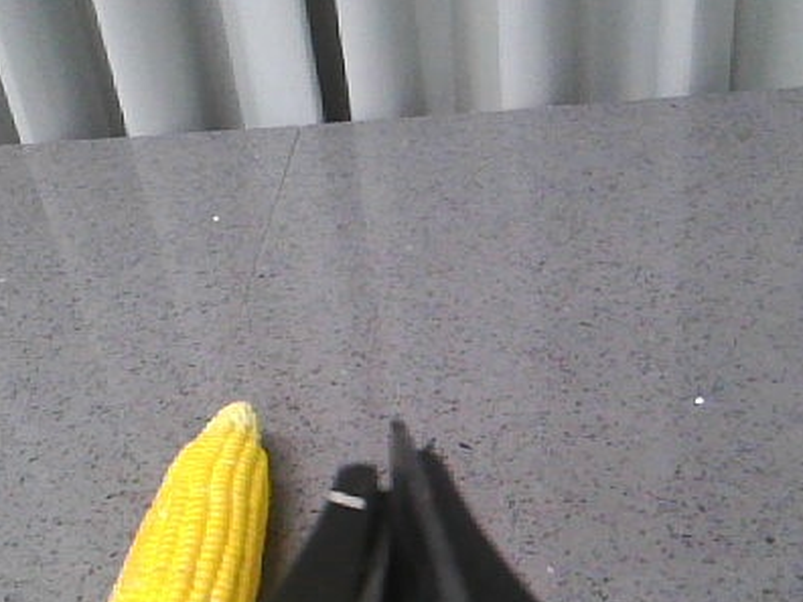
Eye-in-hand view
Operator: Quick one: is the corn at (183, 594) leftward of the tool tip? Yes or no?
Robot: Yes.
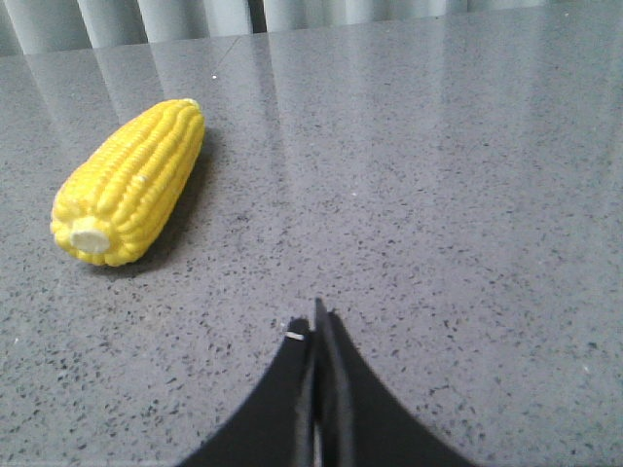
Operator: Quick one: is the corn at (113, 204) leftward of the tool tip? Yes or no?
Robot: Yes.
